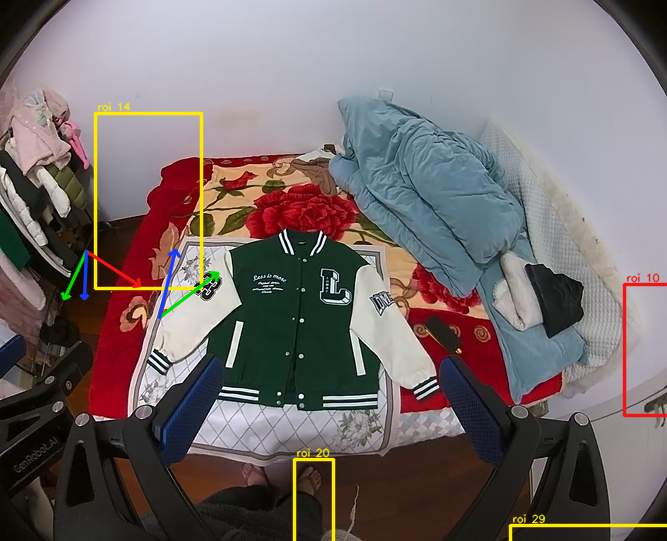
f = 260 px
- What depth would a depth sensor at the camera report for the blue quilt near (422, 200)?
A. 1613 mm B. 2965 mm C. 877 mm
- C
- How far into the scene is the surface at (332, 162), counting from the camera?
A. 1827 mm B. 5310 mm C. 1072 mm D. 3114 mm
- C
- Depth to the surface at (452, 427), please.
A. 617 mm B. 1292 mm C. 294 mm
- A
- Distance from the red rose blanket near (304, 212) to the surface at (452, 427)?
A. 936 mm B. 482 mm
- A
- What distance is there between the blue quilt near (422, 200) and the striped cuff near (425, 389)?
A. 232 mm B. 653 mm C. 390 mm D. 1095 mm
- B
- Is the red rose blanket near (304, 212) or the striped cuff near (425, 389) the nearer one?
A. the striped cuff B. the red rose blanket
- A
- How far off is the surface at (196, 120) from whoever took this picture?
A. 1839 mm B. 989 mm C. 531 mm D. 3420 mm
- B
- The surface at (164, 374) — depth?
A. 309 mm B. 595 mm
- B
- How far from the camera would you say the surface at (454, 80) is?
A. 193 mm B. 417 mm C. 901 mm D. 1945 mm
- C
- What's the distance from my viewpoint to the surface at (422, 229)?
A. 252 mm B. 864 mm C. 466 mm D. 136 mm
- B
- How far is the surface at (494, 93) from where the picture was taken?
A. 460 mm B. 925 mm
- B
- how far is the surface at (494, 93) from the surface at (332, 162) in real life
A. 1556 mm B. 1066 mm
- B
